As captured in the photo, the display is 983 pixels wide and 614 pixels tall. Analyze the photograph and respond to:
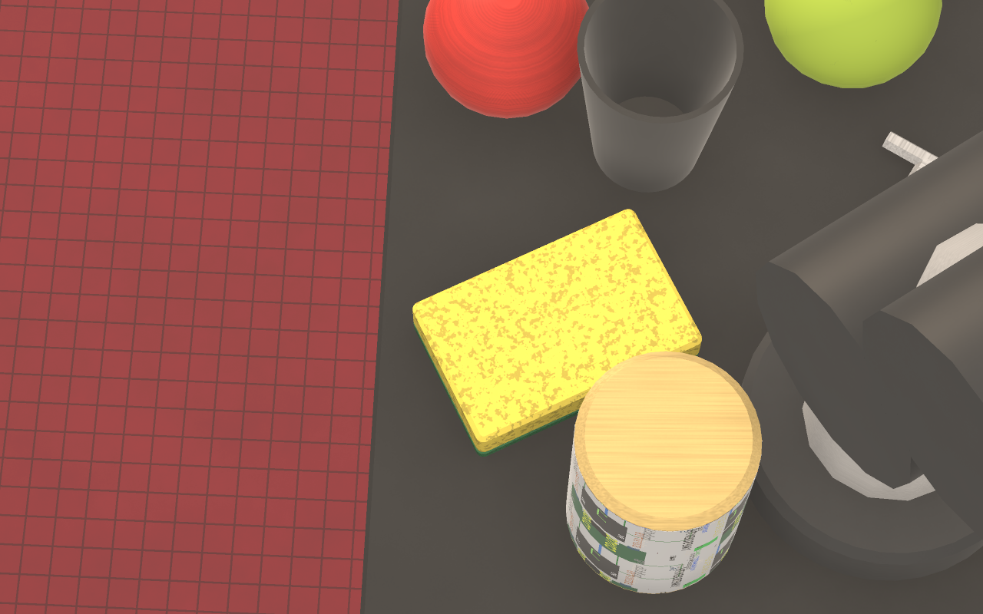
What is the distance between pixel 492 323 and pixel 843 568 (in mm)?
183

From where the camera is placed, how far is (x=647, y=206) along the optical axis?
1.137 meters

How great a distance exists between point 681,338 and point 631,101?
0.125 meters

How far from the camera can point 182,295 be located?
5.884 feet

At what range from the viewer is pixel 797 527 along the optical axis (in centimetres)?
105.2

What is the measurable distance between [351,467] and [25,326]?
0.256 m

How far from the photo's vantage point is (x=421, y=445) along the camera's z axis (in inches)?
43.18

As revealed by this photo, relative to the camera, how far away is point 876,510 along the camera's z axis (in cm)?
105.1

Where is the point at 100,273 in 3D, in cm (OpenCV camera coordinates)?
(-28.0, -2.4, 179.9)

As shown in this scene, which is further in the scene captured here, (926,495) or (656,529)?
(926,495)

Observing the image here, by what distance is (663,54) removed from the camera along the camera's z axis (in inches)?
44.02

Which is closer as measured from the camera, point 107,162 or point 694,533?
point 694,533

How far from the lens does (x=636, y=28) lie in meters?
1.099

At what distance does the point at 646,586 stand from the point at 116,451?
76.7cm

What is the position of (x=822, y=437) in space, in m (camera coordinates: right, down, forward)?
(0.137, 0.054, 1.037)

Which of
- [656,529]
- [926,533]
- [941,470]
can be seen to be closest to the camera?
[941,470]

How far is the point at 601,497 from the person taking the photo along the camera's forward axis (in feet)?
3.208
